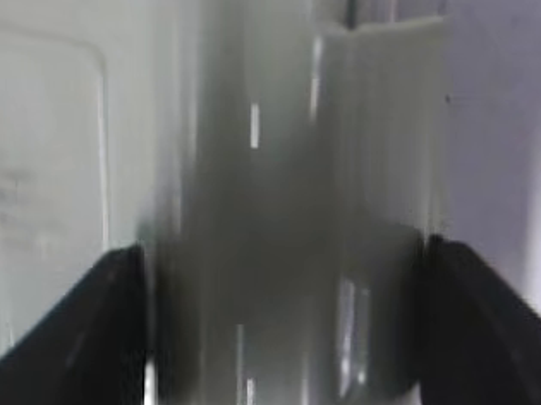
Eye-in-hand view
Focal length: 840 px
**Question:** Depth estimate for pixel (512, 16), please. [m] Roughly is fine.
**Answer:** roughly 0.14 m

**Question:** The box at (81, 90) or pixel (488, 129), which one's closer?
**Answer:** the box at (81, 90)

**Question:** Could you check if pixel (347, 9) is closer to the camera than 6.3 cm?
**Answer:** no

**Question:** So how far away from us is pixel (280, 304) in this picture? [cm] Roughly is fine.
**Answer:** roughly 10 cm

